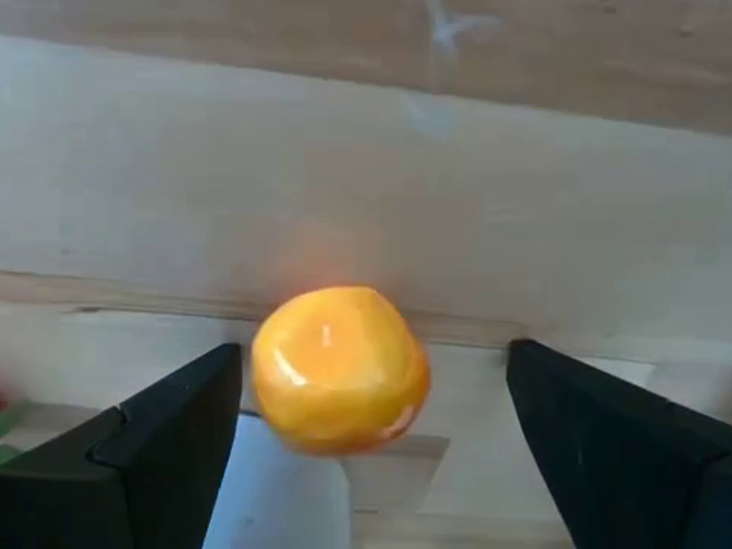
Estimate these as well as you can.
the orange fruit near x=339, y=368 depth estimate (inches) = 3.1
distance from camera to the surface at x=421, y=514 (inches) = 6.5
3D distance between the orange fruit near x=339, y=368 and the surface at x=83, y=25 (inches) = 2.5
